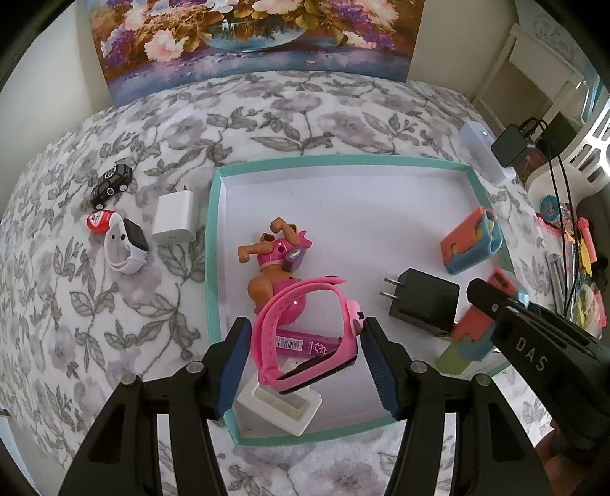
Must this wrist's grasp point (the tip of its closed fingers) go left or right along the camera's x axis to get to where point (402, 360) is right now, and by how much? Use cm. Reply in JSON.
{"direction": "right", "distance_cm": 3.7}

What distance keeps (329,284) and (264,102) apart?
0.291m

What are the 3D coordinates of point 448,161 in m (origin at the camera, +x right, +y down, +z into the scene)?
(0.166, -0.115, 0.214)

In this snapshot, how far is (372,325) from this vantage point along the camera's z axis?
3.84 inches

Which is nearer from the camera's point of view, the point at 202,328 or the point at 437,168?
the point at 202,328

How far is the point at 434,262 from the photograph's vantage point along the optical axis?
0.666 ft

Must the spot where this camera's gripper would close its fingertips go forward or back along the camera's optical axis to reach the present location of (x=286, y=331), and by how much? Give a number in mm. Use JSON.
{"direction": "forward", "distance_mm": 39}

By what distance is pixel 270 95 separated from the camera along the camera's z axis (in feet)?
0.904

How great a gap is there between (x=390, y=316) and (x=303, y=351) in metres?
0.079

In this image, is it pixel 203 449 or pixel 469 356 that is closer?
pixel 203 449

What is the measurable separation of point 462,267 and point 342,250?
4.57 inches

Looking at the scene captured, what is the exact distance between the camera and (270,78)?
0.295m

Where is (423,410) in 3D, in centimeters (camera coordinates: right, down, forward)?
(3.5, 4.3, 5.1)

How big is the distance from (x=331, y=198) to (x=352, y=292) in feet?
0.299

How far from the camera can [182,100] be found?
276 millimetres

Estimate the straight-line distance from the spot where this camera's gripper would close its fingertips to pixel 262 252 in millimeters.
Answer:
64

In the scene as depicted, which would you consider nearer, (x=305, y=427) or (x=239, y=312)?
(x=305, y=427)

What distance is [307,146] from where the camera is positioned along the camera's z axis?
0.791 ft

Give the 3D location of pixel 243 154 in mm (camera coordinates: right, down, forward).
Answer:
(-68, -120, 234)

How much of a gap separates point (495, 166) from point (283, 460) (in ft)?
1.464

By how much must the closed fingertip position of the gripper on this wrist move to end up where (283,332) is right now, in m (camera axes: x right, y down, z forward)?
(-0.015, 0.017, 0.038)

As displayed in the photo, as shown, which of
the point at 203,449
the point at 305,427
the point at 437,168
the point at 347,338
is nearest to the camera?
the point at 203,449

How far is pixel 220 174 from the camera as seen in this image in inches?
7.76

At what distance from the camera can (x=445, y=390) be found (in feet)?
0.203

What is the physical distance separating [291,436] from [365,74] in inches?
20.41

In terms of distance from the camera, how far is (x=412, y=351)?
0.579 feet

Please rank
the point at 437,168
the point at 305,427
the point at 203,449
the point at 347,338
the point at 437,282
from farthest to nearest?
the point at 437,168 > the point at 437,282 > the point at 305,427 > the point at 347,338 > the point at 203,449
